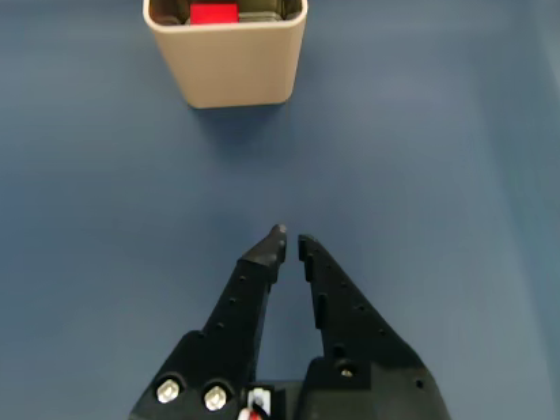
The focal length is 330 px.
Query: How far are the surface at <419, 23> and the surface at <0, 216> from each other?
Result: Roughly 329 mm.
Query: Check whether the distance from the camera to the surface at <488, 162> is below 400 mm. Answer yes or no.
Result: yes
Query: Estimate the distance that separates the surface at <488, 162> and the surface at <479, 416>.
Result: Looks like 158 mm.
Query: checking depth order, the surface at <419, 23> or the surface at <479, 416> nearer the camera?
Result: Should be the surface at <479, 416>.
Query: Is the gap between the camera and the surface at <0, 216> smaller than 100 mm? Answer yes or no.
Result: no
